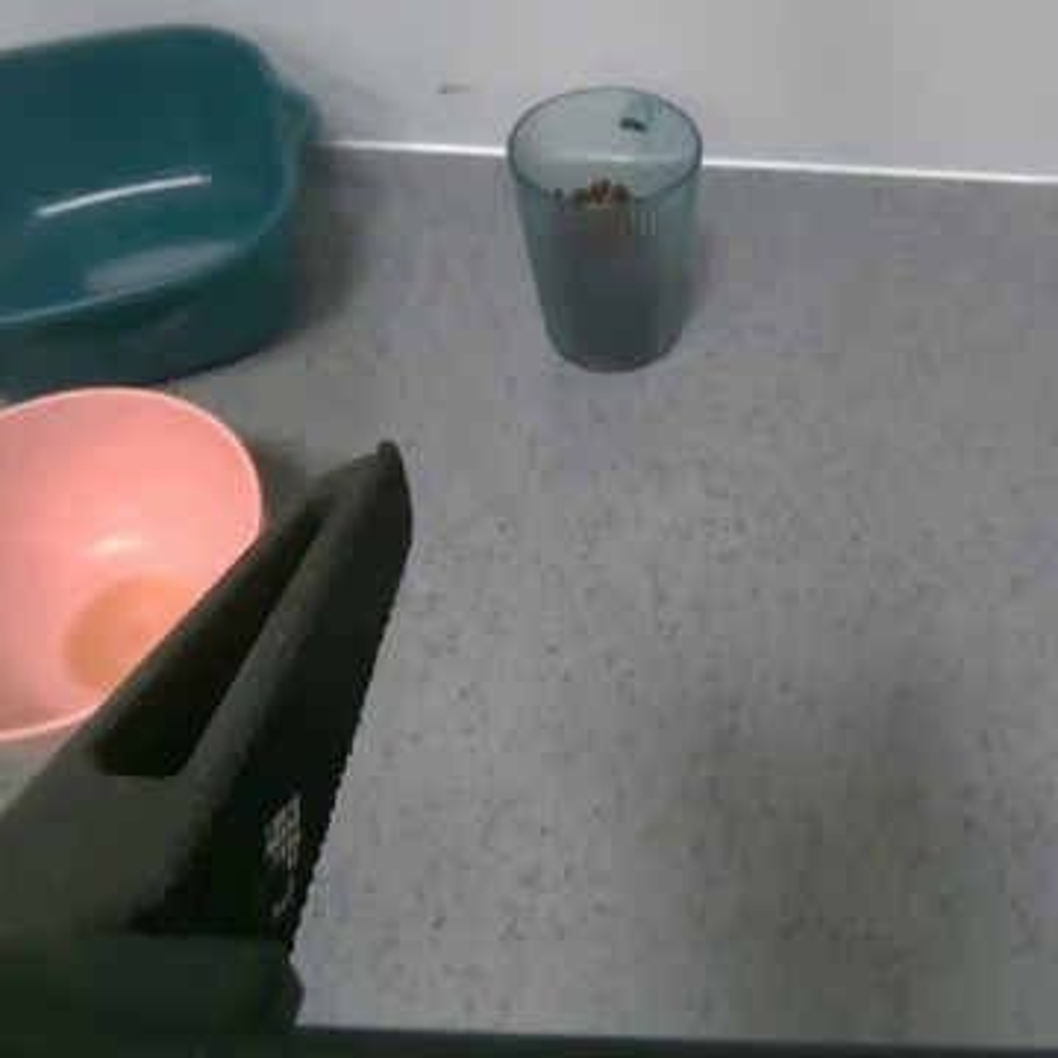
How far does the camera sit from the translucent grey-blue cup? -> Maybe 0.457m.
real length of the translucent grey-blue cup? -> About 0.129m.
How wide does the hand have to open to take the translucent grey-blue cup? -> About 0.074m.
